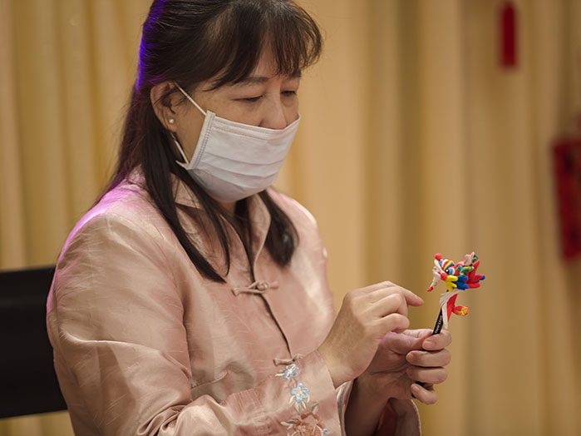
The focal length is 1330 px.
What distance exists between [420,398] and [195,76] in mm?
662

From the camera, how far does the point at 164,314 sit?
6.80 ft

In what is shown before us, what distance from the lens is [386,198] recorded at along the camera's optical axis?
4.95m

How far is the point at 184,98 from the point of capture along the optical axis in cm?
235

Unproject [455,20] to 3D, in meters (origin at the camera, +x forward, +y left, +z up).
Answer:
(4.76, -0.59, 0.71)

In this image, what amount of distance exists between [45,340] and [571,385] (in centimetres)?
296

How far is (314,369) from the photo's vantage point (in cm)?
207

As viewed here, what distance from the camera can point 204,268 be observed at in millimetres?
2313

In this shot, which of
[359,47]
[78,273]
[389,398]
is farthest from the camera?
[359,47]

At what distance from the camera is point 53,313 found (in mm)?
2176

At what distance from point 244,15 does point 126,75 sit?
209cm

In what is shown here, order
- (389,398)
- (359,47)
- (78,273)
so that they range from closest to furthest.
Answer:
(78,273)
(389,398)
(359,47)

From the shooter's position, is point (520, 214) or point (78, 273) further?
point (520, 214)

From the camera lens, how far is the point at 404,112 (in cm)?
500

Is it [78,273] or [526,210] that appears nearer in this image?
[78,273]

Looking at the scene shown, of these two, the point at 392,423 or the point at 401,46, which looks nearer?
the point at 392,423

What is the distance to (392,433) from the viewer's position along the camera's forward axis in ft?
8.52

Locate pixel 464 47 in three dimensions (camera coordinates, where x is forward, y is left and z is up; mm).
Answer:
(5023, -657, 643)

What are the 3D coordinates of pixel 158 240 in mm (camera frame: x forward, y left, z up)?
(2209, 220, -37)

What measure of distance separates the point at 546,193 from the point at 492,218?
0.23m

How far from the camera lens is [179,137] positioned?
2.43 metres

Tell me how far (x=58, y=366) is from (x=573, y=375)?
3.29 metres

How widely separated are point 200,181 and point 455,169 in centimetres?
244
